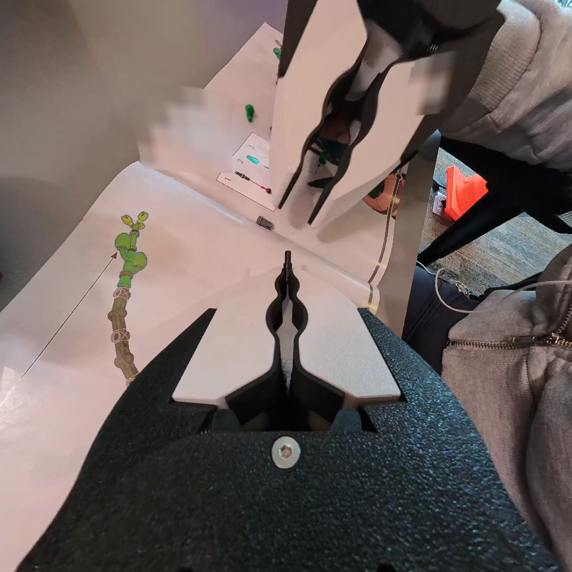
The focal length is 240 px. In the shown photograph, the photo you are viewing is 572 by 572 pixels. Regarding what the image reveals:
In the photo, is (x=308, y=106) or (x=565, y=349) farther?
(x=565, y=349)

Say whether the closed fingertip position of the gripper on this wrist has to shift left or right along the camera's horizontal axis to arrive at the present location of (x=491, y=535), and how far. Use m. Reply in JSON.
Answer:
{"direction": "right", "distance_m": 0.033}

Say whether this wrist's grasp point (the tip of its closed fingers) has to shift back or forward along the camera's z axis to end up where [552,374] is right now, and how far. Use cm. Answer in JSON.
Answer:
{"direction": "forward", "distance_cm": 2.3}

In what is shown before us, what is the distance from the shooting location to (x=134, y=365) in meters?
0.12

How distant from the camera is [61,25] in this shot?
0.16 meters

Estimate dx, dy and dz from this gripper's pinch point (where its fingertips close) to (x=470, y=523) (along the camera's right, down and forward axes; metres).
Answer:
(0.031, 0.049, -0.104)

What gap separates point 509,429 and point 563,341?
7.7 cm

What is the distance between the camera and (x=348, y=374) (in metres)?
0.07

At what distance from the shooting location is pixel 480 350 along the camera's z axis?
0.22m

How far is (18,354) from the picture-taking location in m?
0.11

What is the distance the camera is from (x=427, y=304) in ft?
1.07

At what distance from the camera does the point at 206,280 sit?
14.0cm

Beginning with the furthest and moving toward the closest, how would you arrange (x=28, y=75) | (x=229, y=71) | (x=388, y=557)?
(x=229, y=71) > (x=28, y=75) > (x=388, y=557)

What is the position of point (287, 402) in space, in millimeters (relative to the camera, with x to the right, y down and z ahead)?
(1, 65, 134)

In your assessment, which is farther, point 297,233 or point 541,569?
point 297,233

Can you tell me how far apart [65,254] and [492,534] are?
0.18m

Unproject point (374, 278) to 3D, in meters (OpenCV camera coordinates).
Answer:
(0.065, -0.005, 0.176)

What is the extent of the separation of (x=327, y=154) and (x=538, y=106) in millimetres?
162

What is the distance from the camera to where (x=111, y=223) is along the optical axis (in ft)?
0.44

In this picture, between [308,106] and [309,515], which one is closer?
[309,515]

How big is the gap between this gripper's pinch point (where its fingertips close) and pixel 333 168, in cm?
10.8

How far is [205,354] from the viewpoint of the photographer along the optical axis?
7.7cm

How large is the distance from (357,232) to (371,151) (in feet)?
0.23

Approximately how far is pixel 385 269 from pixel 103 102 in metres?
0.22

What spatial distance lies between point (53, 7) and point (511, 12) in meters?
0.30

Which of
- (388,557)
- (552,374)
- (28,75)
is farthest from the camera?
(552,374)

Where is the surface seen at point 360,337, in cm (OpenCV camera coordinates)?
(2.5, 1.8, 8.2)
